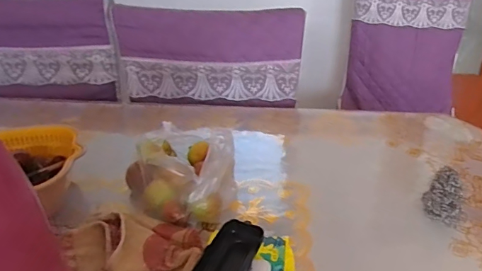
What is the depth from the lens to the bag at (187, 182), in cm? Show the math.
Edge pixels: (124, 177), (234, 177)
Actual size across the line of sight ≈ 16.6 cm
Apparent size = 234 - 124 = 110 px
Focal length ≈ 420 px
Depth = focal length * actual size / apparent size = 420 * 16.6 / 110 = 63.4 cm
